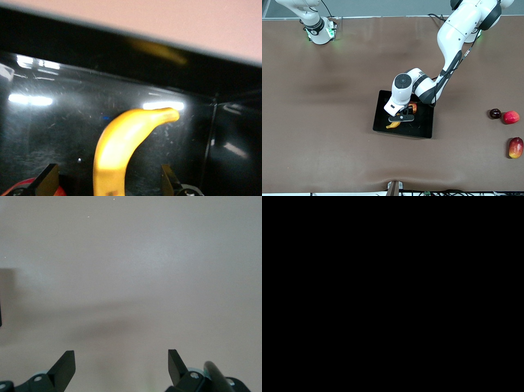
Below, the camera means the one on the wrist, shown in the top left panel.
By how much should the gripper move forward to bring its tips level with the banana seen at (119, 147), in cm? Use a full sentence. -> The remaining forward travel before the fingers are even with the banana seen at (119, 147) is 0.6 cm.
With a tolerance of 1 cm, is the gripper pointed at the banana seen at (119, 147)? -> No
